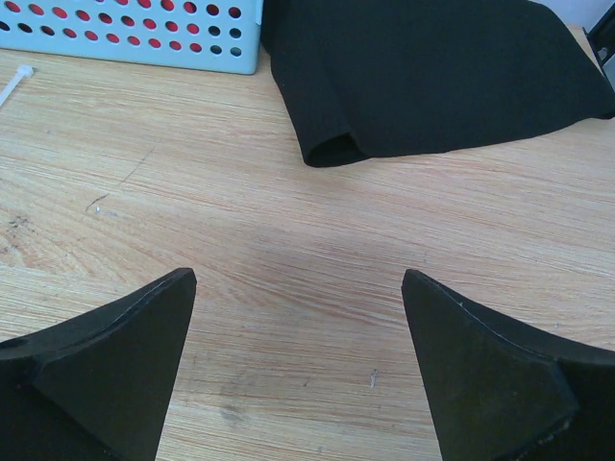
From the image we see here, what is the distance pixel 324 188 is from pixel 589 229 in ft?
0.658

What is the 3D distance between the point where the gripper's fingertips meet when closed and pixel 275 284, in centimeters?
7.2

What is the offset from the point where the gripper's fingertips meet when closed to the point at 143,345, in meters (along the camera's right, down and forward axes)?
(-0.042, 0.013, -0.047)

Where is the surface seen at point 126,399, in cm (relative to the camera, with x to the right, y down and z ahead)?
(-4.8, 4.2, 9.3)

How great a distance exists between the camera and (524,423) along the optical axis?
6.6 cm

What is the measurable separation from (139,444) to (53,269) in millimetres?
146

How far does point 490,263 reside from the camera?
0.248m

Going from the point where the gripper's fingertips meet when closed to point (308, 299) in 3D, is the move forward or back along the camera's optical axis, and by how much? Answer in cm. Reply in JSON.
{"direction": "forward", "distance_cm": 6.8}

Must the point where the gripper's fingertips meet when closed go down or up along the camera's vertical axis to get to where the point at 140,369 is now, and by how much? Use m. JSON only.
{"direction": "down", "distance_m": 0.020}

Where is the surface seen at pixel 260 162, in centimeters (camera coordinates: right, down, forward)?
(-3.8, -4.9, 26.1)

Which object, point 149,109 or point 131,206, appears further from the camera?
point 149,109

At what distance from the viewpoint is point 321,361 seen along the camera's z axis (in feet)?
0.656

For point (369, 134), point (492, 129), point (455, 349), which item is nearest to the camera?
point (455, 349)

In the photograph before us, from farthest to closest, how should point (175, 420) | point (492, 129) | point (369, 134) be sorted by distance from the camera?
point (492, 129) > point (369, 134) > point (175, 420)

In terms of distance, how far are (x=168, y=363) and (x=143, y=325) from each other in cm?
2.5

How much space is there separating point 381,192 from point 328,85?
81 millimetres

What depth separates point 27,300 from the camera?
0.633 ft

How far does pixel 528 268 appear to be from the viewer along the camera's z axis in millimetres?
250

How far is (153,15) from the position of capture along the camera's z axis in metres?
0.251

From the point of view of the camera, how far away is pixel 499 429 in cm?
7.5

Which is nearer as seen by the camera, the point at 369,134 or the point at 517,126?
the point at 369,134

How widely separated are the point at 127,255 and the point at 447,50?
0.948ft

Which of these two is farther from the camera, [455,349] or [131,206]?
[131,206]

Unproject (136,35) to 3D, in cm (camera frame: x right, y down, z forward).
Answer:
(-12.8, -14.2, 26.4)

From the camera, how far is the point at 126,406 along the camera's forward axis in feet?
0.304

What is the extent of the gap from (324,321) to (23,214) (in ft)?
0.617

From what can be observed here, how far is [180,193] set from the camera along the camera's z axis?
0.785 feet
